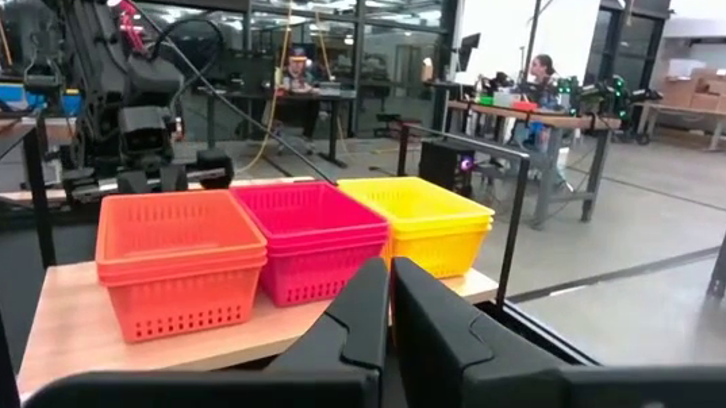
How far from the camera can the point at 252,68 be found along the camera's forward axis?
4539mm

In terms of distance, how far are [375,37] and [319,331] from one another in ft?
17.32

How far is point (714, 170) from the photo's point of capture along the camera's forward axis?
520.6 cm

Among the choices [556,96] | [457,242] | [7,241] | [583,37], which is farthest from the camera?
[583,37]

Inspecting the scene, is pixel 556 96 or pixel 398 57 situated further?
pixel 398 57

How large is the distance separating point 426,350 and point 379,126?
5.33 metres

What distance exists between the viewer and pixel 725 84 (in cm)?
505.0

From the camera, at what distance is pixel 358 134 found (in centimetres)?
536.1

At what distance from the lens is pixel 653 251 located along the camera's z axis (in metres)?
3.14

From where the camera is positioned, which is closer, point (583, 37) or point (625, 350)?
point (625, 350)

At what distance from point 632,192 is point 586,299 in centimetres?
303.2

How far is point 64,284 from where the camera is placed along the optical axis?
0.38 metres

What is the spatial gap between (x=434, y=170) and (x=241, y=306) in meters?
3.83

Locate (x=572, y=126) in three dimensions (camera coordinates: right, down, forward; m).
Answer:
(1.514, -0.562, 3.202)

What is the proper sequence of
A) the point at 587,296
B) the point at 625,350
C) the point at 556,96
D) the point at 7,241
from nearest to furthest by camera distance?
the point at 7,241
the point at 625,350
the point at 587,296
the point at 556,96

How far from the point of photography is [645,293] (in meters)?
2.53

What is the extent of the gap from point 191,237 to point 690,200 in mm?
5210

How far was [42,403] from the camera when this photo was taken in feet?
0.11

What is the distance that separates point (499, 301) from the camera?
453 millimetres

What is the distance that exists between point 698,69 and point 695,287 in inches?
148.30

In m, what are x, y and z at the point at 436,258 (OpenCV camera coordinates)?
(0.069, 0.052, 0.417)

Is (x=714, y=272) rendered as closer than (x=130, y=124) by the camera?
No

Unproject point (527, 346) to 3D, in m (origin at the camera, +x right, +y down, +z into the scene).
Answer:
(0.024, 0.021, 0.064)
